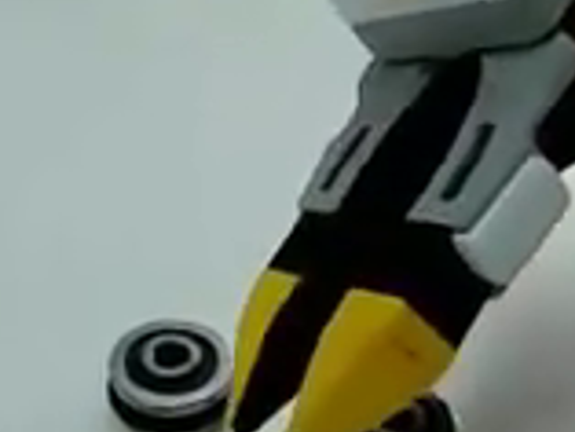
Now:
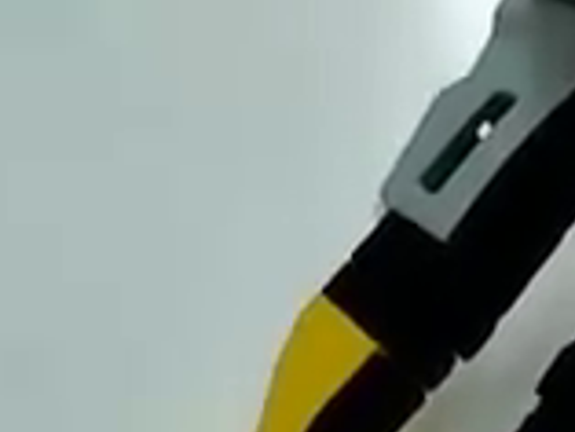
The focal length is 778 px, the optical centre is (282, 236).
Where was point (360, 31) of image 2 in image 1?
[318, 74]
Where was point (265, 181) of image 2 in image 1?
[228, 166]
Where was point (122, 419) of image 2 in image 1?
[120, 284]
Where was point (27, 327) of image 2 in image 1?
[68, 236]
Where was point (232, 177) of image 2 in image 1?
[207, 162]
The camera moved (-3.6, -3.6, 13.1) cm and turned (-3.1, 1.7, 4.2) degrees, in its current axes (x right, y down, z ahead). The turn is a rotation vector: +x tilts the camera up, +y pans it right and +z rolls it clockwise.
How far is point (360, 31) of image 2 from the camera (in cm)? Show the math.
Same point in image 1: (318, 74)
Lens distortion: too large to triangulate
Depth by eye ≈ 34.6 cm
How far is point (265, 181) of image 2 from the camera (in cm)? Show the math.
Same point in image 1: (228, 166)
Lens distortion: small
Without the rotation = (228, 166) rotated by (3.1, -1.7, -4.2) degrees = (198, 128)
Parallax in x = 198 − 265 = -67 px
Pixels from centre = 198 − 282 = -84 px
Depth = (focal length × move right − pixels from centre × move ahead) ÷ parallax = (778 × (-3.6) − (-84) × 13.1) ÷ (-67) = (-2800.8 − (-1100.4)) ÷ (-67) = -1700.4 ÷ (-67) = 25.4 cm
